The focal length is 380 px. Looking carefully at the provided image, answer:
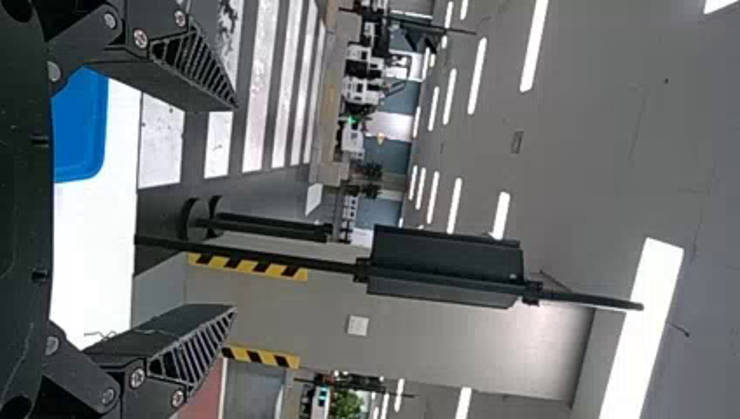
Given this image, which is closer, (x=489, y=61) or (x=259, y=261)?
(x=259, y=261)

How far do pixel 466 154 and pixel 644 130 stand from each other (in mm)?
4197

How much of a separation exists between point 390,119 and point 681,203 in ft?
30.74

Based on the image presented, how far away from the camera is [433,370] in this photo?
8.309 ft

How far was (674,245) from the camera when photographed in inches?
75.00

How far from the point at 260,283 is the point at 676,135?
8.419 feet

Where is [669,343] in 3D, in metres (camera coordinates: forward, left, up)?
(1.842, -1.472, -0.666)

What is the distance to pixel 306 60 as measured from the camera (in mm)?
5095

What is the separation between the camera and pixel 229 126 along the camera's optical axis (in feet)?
9.31

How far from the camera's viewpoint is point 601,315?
241.2 centimetres

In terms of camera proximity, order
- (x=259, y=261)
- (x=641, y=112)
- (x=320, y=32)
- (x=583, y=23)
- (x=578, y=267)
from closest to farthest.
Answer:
(x=259, y=261) → (x=641, y=112) → (x=578, y=267) → (x=583, y=23) → (x=320, y=32)

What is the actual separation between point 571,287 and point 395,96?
29.228 feet

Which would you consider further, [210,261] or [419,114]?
[419,114]

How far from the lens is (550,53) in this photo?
3.77m

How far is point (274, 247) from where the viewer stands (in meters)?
2.81

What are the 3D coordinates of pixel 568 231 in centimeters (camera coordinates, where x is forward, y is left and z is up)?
(295.0, -155.1, -18.3)

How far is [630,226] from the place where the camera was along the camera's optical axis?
2.25 meters

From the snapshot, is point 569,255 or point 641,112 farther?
point 569,255

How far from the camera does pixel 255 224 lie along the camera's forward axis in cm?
249.3

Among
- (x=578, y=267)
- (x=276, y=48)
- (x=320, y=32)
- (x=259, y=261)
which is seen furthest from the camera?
(x=320, y=32)

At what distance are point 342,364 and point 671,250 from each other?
2.01 metres

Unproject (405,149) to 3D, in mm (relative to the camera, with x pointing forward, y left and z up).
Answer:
(10916, -1020, 1699)

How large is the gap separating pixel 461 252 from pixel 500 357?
1.18 metres
